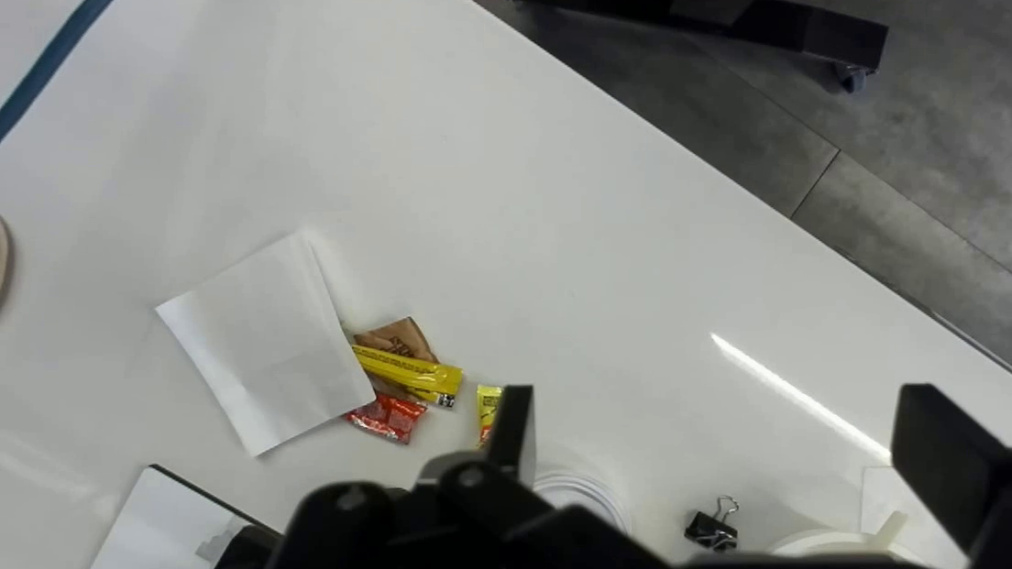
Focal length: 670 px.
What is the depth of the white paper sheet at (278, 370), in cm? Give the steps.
Physical size ≈ 12.2 cm
Edge pixels: (228, 268), (308, 429)
Size in pixels = √((308 − 228)² + (429 − 268)²) = 180 px
Distance from the camera = focal length × physical size ÷ size in pixels = 670 × 12.2 ÷ 180 = 45.4 cm
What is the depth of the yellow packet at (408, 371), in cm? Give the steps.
Physical size ≈ 6.7 cm
Edge pixels: (359, 360), (459, 383)
Size in pixels = √((459 − 359)² + (383 − 360)²) = 103 px
Distance from the camera = focal length × physical size ÷ size in pixels = 670 × 6.7 ÷ 103 = 43.6 cm
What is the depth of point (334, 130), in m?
0.433
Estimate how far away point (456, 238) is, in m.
0.446
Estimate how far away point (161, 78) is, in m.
0.428
